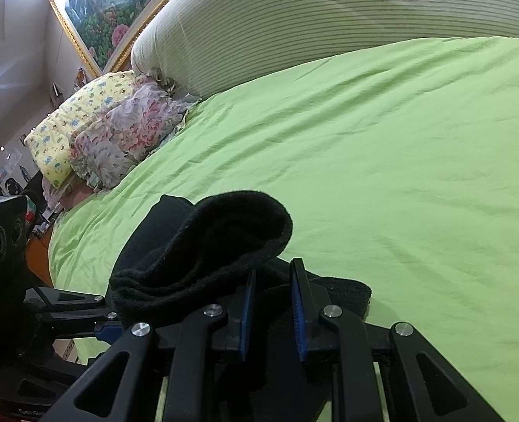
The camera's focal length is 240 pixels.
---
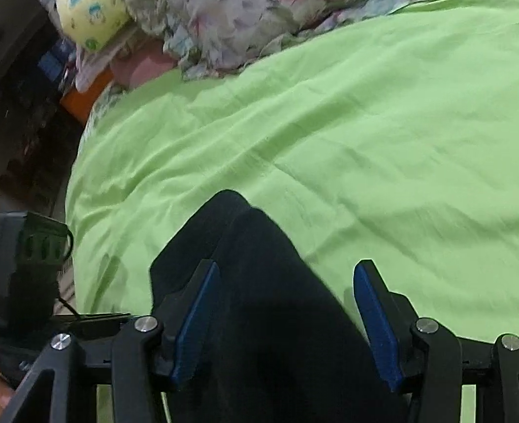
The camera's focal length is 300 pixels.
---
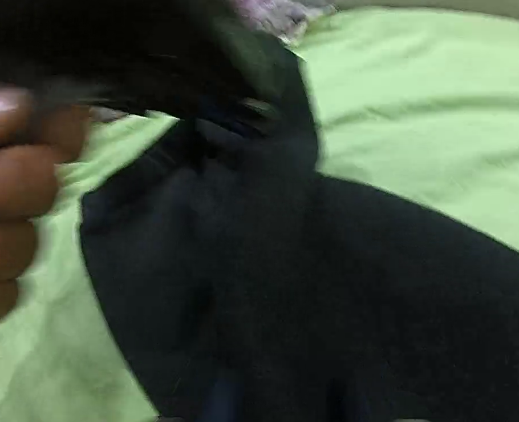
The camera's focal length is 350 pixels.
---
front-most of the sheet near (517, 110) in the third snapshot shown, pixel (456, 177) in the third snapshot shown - pixel (456, 177) in the third snapshot shown
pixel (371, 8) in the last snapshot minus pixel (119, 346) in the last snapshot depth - 26 cm
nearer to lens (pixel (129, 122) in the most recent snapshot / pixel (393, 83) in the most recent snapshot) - pixel (393, 83) in the most recent snapshot
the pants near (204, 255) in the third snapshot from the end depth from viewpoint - 11 cm
